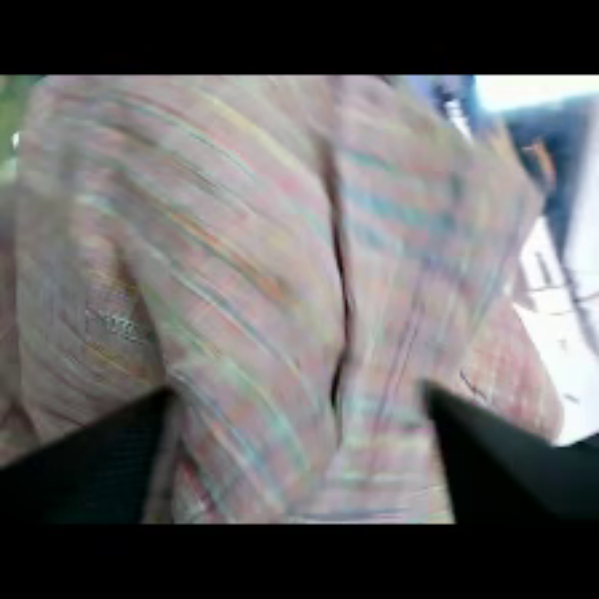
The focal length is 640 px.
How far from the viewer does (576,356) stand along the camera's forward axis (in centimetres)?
45.8

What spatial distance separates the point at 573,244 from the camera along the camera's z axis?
0.471m

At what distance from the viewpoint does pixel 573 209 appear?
0.473 meters

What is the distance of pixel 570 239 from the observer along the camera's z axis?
47.1 centimetres

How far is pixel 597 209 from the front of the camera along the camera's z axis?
0.480m

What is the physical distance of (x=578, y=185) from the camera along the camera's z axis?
47.6cm
